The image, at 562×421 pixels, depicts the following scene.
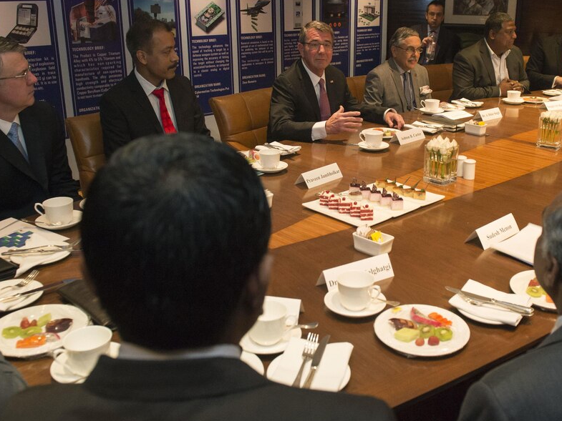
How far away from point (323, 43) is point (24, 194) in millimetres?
2106

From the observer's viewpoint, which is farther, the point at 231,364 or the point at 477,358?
the point at 477,358

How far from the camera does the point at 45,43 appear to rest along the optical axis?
14.8 feet

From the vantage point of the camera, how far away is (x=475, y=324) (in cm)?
161

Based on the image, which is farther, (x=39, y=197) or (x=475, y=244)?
(x=39, y=197)

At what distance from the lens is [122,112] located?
11.7 feet

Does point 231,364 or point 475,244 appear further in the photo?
point 475,244

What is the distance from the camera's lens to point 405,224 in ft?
7.51

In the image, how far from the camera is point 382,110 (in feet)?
13.2

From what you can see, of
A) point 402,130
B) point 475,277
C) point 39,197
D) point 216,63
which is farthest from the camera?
point 216,63

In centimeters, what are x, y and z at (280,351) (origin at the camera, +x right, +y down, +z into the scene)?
(0, 34, 147)

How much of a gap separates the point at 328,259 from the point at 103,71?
348 centimetres

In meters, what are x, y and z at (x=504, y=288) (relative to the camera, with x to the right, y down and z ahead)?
(0.67, 0.23, 1.79)

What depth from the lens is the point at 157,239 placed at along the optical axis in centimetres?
67

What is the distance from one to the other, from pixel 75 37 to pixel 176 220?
14.5 ft

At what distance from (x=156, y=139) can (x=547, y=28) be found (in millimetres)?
7550

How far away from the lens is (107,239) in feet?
2.29

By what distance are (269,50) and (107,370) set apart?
17.8 feet

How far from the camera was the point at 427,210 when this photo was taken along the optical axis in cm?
243

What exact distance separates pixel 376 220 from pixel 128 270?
1.69 metres

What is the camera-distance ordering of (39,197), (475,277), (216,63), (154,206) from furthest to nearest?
(216,63) > (39,197) > (475,277) > (154,206)

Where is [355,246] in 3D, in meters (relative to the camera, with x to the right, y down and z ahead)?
(0.25, 0.12, 2.06)

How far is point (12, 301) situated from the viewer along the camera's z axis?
1.74 m
